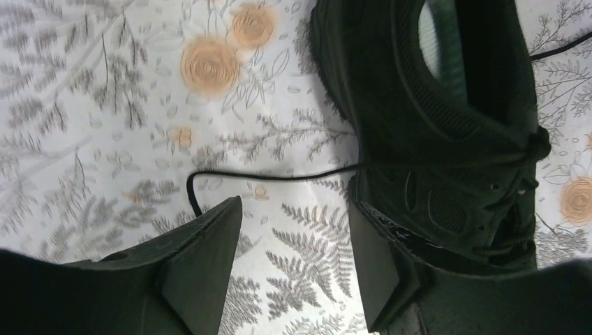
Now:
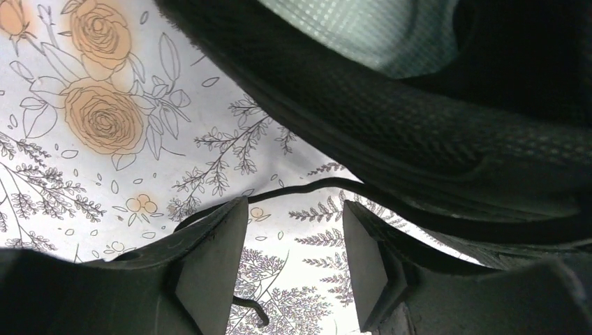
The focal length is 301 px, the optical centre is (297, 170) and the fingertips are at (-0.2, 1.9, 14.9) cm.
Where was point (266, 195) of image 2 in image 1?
[276, 179]
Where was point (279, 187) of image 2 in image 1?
[289, 177]
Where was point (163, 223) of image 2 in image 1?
[182, 161]
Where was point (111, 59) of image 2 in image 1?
[246, 42]
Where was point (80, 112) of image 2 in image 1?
[198, 54]
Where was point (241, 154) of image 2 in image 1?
[280, 144]
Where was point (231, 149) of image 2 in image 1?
[276, 136]
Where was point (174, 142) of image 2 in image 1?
[243, 109]
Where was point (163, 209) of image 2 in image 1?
[193, 150]
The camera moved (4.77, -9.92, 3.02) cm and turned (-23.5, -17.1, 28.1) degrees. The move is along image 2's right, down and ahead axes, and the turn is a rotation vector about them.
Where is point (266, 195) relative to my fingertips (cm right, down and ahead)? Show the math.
Match in image 1: (276, 179)
Lens distortion: small
With the camera's turn undone = (276, 179) rotated by (23.5, 17.1, -28.1) degrees = (341, 39)
Shift in y = 39 - 195 = -156 px
Pixels from centre = 39 - 170 = -131 px
Depth = (focal length * move down - pixels from centre * move ahead) / shift = (301 * (-9.92) - (-131) * 3.02) / (-156) = (-2985.92 - (-395.62)) / (-156) = -2590.3 / (-156) = 16.6 cm
Right of the camera = (x - centre x) * depth / focal length = (266 - 297) * 16.6 / 301 = -1.7 cm
Down from the camera = (y - centre y) * depth / focal length = (195 - 170) * 16.6 / 301 = 1.4 cm
From the fingertips = (right, down, depth) - fingertips = (-1.7, 1.4, 16.6) - (-0.2, 1.9, 14.9) = (-1.5, -0.5, 1.7) cm
Between the fingers? maybe
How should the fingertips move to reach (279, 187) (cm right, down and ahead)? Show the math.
Match in image 1: (289, 177)
Lens distortion: small
With the camera's turn undone = (289, 177) rotated by (23.5, 17.1, -28.1) degrees = (353, 29)
Shift in y = 29 - 187 = -158 px
Pixels from centre = 29 - 170 = -141 px
Depth = (focal length * move down - pixels from centre * move ahead) / shift = (301 * (-9.92) - (-141) * 3.02) / (-158) = (-2985.92 - (-425.82)) / (-158) = -2560.1 / (-158) = 16.2 cm
Right of the camera = (x - centre x) * depth / focal length = (279 - 297) * 16.2 / 301 = -1.0 cm
Down from the camera = (y - centre y) * depth / focal length = (187 - 170) * 16.2 / 301 = 0.9 cm
From the fingertips = (right, down, depth) - fingertips = (-1.0, 0.9, 16.2) - (-0.2, 1.9, 14.9) = (-0.8, -1.0, 1.3) cm
Between the fingers? no
